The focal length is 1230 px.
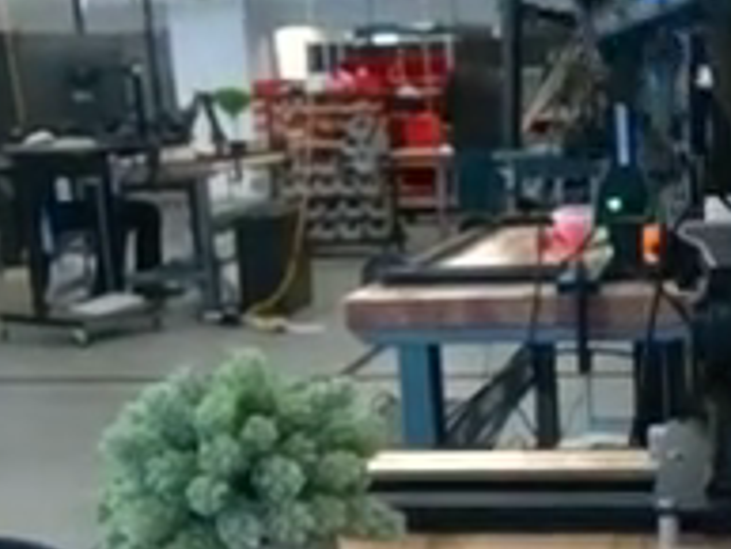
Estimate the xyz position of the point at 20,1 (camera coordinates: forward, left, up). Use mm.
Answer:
(5754, 1406, 1133)

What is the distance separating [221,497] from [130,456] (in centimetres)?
5.1

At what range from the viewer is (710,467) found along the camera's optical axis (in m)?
0.745

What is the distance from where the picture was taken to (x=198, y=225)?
5.383 m

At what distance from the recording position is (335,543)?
0.604 m

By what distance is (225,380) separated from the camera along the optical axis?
0.608 meters

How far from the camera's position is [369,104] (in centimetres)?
525.2

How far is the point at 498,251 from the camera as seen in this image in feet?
7.097

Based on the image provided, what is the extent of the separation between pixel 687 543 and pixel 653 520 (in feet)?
0.109

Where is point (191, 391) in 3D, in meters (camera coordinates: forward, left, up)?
(0.607, 0.079, -0.057)

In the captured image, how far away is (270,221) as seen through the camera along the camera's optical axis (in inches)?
207.25

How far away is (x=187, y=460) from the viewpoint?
581 millimetres

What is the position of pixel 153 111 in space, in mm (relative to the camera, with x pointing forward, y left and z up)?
(5572, 851, 670)

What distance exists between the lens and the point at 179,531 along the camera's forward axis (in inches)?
22.41
